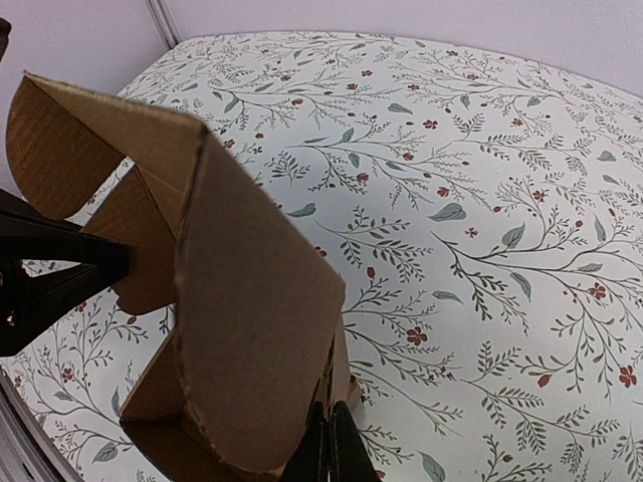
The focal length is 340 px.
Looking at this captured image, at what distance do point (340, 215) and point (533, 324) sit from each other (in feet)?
0.61

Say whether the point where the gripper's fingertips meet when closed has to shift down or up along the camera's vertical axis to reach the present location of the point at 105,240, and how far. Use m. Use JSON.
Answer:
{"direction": "up", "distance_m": 0.052}

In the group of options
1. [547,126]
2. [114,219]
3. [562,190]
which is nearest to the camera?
[114,219]

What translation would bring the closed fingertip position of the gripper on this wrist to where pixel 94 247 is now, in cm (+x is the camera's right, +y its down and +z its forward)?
(-10.0, -4.9, 3.3)

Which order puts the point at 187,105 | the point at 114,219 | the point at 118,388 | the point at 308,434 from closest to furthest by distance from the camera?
1. the point at 308,434
2. the point at 114,219
3. the point at 118,388
4. the point at 187,105

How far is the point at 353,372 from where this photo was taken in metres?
0.23

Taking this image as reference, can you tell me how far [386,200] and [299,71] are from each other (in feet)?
0.92

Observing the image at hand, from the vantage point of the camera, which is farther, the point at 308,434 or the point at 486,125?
the point at 486,125

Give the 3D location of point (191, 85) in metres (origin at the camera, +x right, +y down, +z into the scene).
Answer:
(-0.222, -0.259, 0.511)

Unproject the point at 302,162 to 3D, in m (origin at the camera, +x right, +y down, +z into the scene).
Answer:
(-0.021, -0.080, 0.350)

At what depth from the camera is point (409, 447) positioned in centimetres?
19.0

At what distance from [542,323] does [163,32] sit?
90.3 centimetres

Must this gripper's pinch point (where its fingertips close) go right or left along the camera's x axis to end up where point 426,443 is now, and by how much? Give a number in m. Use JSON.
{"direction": "right", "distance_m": 0.066}

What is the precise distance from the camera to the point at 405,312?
0.24 metres

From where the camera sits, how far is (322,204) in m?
0.31

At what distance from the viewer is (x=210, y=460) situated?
0.591 feet

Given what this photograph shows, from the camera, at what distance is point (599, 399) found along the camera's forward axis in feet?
0.57

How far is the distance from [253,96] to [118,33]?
445 millimetres

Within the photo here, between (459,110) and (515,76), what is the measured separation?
0.457ft

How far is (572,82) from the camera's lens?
37.6 cm

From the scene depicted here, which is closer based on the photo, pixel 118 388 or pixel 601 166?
pixel 118 388

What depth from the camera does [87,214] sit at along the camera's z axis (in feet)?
1.22

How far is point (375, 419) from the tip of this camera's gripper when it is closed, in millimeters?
134

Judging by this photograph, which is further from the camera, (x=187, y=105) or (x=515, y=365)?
(x=187, y=105)

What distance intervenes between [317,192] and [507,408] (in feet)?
0.80

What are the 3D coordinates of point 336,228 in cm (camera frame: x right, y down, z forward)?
(1.1, -0.9, 29.6)

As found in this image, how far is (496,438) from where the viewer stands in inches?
7.10
